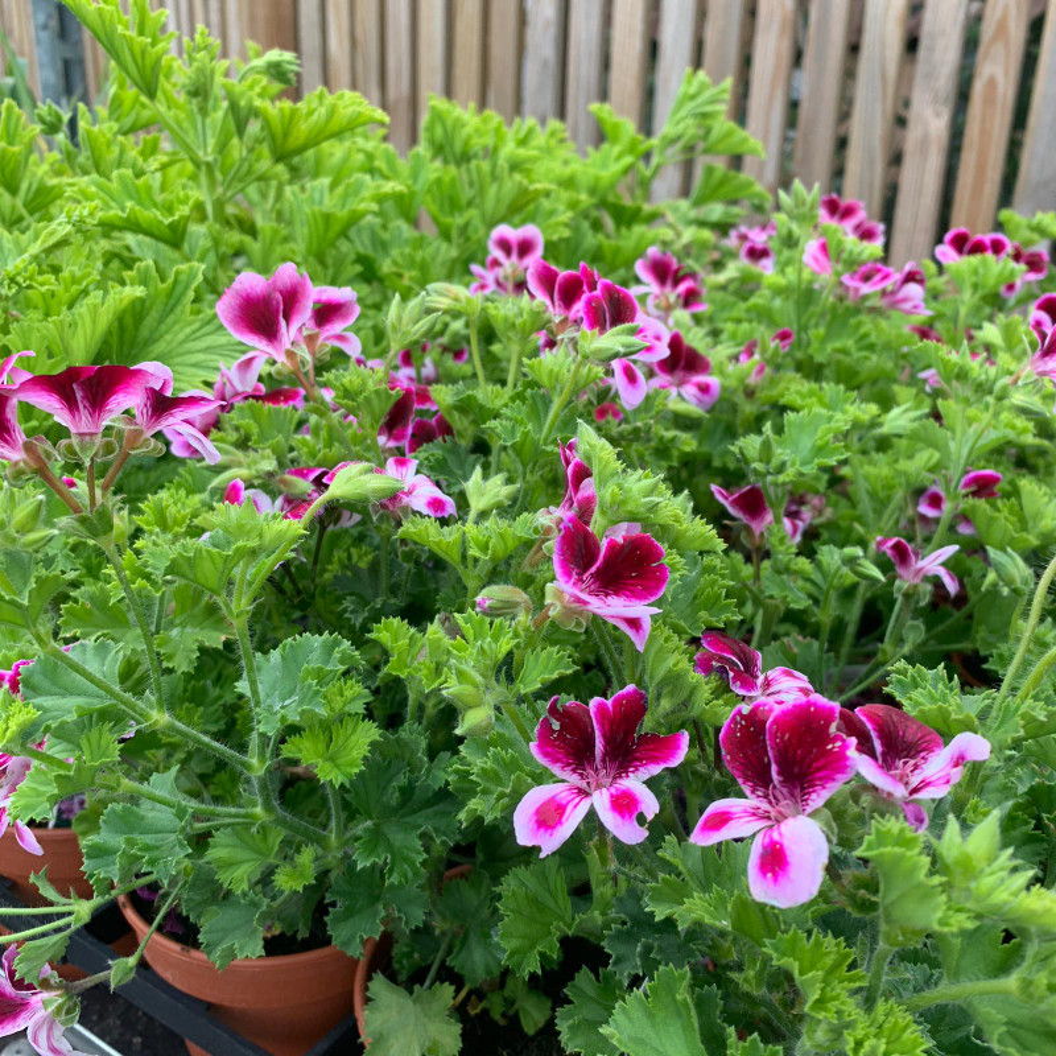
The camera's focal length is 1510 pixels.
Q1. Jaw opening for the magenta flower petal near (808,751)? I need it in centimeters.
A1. That'd be about 2.4 cm.

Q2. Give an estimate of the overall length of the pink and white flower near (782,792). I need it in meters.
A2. About 0.058 m, I think.

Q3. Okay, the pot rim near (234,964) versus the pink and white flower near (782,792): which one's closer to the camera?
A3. The pink and white flower, by the look of it.

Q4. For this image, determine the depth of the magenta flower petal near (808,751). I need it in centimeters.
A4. That's 42.9 cm.

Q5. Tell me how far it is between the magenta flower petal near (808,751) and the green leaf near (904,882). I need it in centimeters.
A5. My estimate is 4.4 cm.

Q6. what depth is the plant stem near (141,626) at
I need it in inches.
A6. Roughly 20.2 in.

